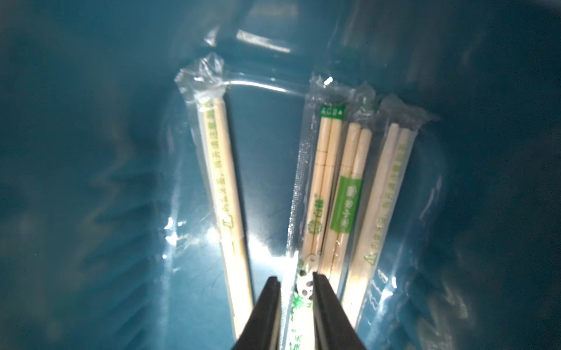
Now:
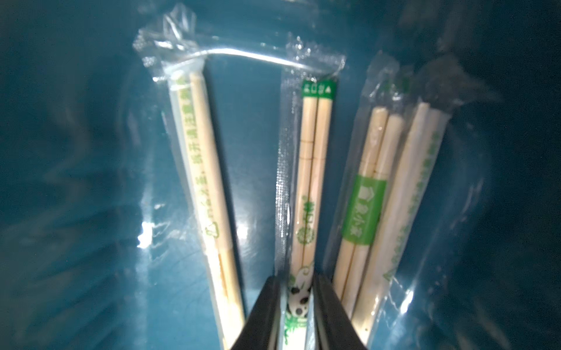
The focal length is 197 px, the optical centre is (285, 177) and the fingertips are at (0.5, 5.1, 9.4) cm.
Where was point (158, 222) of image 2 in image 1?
[183, 217]
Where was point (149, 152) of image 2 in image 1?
[179, 158]
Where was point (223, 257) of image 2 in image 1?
[235, 245]
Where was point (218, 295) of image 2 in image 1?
[231, 278]
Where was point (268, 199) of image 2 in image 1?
[272, 197]
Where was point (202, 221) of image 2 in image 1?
[220, 214]
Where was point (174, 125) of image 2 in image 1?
[200, 138]
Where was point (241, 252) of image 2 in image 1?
[250, 242]
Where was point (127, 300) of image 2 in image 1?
[155, 282]
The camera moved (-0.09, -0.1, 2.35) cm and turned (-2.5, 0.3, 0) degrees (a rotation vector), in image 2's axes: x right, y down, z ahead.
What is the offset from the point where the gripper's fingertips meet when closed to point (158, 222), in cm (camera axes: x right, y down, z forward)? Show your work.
Match in image 1: (183, 217)
Lens distortion: small
Corrected for the turn = (183, 217) rotated by (2.5, -0.3, 0) degrees = (182, 208)
Disparity in x = 182 − 158 = 24 px
Pixels from centre = 182 − 285 = -103 px
Depth = (focal length × move right − pixels from centre × move ahead) ÷ disparity = (197 × (-0.09) − (-103) × 2.35) ÷ 24 = (-17.73 − (-242.05)) ÷ 24 = 224.32 ÷ 24 = 9.3 cm
Right of the camera ≈ -6.1 cm
Down from the camera ≈ 2.0 cm
From the fingertips = (right, down, depth) − fingertips = (-6.1, 2.0, 9.3) − (0.5, 5.1, 9.4) = (-6.6, -3.1, -0.1) cm
If I closed now, would that point be between the fingertips? no
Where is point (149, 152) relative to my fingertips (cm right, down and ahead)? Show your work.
Match in image 1: (179, 158)
Lens distortion: small
Corrected for the turn = (179, 158) rotated by (2.5, -0.3, 0) degrees = (177, 149)
Disparity in x = 177 − 149 = 28 px
Pixels from centre = 177 − 285 = -108 px
Depth = (focal length × move right − pixels from centre × move ahead) ÷ disparity = (197 × (-0.09) − (-108) × 2.35) ÷ 28 = (-17.73 − (-253.8)) ÷ 28 = 236.07 ÷ 28 = 8.4 cm
Right of the camera = (x − centre x) × depth ÷ focal length = (149 − 285) × 8.4 ÷ 197 = -5.8 cm
Down from the camera = (y − centre y) × depth ÷ focal length = (152 − 177) × 8.4 ÷ 197 = -1.1 cm
From the fingertips = (right, down, depth) − fingertips = (-5.8, -1.1, 8.4) − (0.5, 5.1, 9.4) = (-6.3, -6.2, -1.0) cm
If I closed now, would that point be between the fingertips? no
